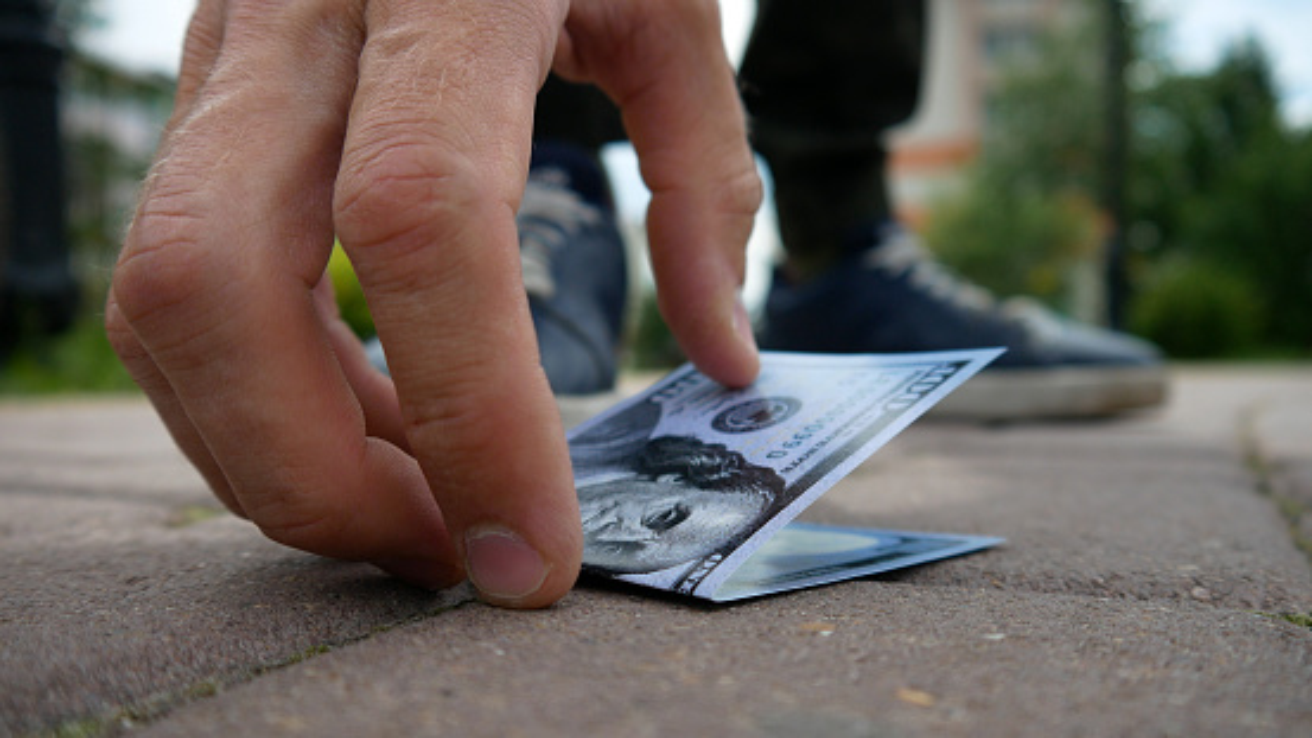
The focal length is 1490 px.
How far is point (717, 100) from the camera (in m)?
0.262
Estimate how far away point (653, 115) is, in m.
0.263
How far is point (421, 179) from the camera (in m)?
0.215
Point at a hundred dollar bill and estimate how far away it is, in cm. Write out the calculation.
Location: (755, 473)
Edges: (584, 520), (997, 354)
Size in pixels = sqrt((997 - 584)^2 + (520 - 354)^2) = 445 px
Physical size ≈ 7.5 cm
Distance from the camera = focal length * physical size / size in pixels = 1490 * 7.5 / 445 = 25.1 cm
